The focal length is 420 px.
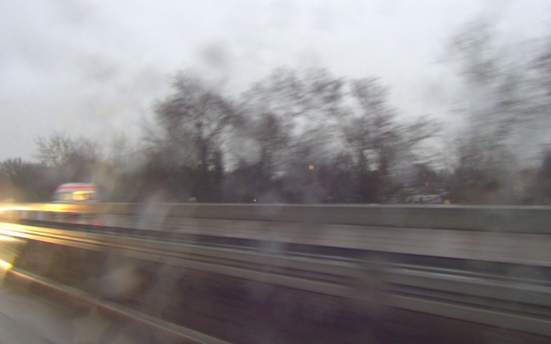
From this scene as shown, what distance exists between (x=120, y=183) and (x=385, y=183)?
35037mm

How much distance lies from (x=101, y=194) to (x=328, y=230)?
28145 millimetres

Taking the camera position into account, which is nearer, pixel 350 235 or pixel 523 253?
pixel 523 253

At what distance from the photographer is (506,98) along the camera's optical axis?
61.4ft

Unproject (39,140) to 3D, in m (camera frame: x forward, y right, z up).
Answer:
(58.17, -31.44, 4.02)

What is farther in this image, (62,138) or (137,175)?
(62,138)

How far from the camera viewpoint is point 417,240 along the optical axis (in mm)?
3408

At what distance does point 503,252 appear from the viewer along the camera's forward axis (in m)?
3.18

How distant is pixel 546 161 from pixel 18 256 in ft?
75.2

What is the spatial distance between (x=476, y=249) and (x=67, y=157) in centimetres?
5188

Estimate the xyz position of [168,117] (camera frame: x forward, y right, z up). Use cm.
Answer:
(3457, -857, 422)

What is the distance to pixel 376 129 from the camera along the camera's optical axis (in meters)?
26.0

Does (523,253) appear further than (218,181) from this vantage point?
No

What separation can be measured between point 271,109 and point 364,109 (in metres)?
7.80

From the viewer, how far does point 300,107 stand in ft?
89.5

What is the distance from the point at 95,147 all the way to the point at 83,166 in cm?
544

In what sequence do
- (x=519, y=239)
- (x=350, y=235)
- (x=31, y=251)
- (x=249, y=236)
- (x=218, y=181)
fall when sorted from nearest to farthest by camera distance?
(x=519, y=239) → (x=350, y=235) → (x=31, y=251) → (x=249, y=236) → (x=218, y=181)

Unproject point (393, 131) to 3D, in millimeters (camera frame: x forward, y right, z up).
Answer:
(24990, 7132, 2380)

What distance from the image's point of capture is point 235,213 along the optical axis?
31.3 meters

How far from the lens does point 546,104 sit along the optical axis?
16380 mm

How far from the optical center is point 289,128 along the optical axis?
2594 cm

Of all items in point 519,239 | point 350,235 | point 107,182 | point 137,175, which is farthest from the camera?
point 107,182

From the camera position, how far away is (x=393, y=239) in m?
3.62
